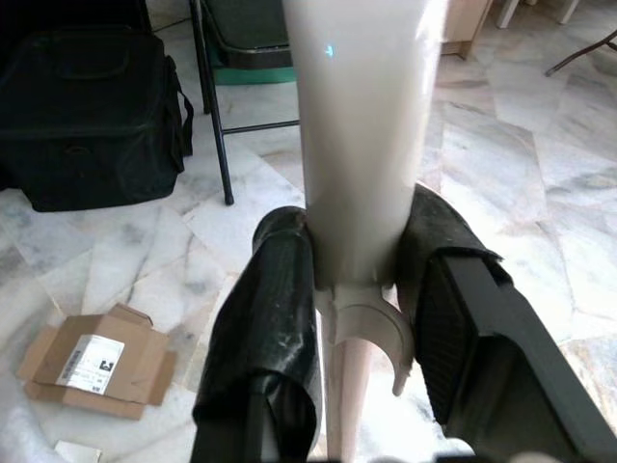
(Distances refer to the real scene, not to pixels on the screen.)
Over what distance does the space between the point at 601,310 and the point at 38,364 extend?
119.1 cm

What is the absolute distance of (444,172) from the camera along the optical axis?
1167 mm

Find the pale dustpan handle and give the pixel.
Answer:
(362,115)

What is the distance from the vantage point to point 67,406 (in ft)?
2.240

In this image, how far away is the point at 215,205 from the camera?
100.7 cm

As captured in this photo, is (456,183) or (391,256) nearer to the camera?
(391,256)

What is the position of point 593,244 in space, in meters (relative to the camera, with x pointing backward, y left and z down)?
(-1.040, -0.750, 0.049)

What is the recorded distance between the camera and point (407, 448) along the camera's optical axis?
0.678m

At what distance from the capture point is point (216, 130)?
3.060ft

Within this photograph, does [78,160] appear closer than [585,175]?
Yes

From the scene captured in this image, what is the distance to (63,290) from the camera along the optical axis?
0.829 m

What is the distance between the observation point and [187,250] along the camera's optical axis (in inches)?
36.03

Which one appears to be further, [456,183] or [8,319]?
[456,183]

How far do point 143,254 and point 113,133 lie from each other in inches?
10.72

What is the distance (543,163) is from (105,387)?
1.318 meters

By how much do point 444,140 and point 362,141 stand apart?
1.305 metres

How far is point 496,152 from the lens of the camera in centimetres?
125.3

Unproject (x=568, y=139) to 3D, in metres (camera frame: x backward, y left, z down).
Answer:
(-1.339, -0.880, -0.296)
